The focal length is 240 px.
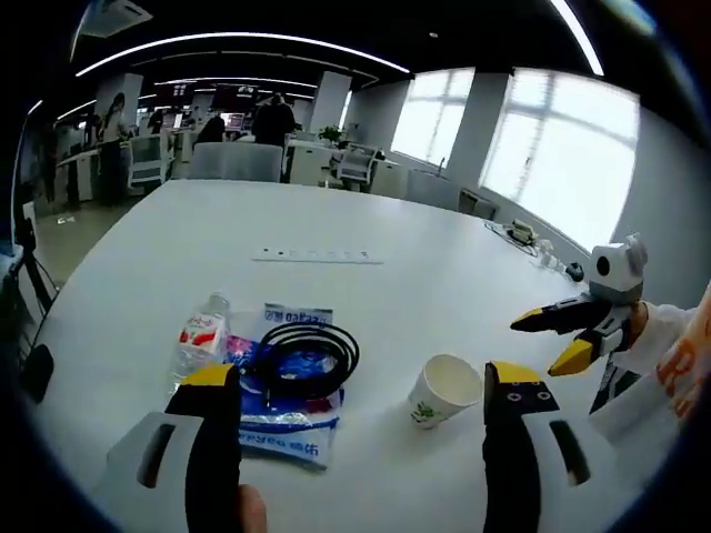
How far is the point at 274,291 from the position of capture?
1.209 ft

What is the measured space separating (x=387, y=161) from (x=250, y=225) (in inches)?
125.07

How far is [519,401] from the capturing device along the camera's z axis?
0.061 metres

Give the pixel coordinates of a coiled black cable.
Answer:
(303, 353)

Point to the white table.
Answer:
(366, 222)

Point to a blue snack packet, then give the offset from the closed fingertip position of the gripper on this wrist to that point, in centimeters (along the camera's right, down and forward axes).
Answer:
[290, 424], offset (-6.8, 10.7, 5.9)

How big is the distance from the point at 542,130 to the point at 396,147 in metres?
2.933

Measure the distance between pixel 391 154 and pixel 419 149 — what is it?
2.681 ft

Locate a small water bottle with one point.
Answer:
(200, 337)

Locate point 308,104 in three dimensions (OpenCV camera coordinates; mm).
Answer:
(-1414, -4170, 5008)

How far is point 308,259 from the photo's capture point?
0.479 m

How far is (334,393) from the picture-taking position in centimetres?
22.5

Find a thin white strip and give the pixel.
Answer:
(317, 258)

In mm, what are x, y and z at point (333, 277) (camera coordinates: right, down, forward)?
(-55, 25, 449)

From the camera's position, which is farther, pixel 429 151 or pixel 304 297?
pixel 429 151

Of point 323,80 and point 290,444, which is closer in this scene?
point 290,444

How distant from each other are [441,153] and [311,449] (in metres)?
3.711

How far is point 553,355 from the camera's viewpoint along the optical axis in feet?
1.268

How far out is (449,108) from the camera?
2.858 meters

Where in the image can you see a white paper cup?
(442, 391)

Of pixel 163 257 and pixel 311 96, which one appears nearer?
pixel 163 257

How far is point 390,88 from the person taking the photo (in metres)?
4.175

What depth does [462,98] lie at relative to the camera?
2586 millimetres
